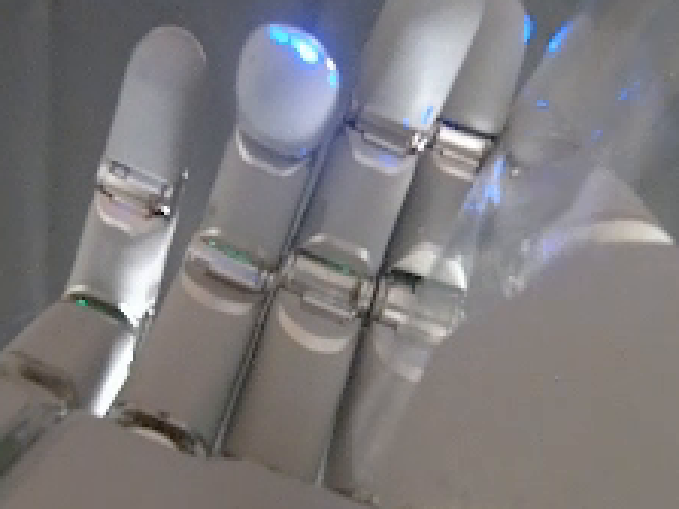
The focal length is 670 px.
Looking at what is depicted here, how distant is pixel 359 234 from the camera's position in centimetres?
11.5

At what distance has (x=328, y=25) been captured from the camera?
0.499 m

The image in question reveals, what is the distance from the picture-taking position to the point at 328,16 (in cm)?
49.6

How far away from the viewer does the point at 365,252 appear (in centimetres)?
11.5

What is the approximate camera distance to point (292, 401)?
0.110 metres

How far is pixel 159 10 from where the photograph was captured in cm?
50.9

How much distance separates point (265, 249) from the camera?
114 mm

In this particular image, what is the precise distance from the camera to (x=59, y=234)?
608 millimetres
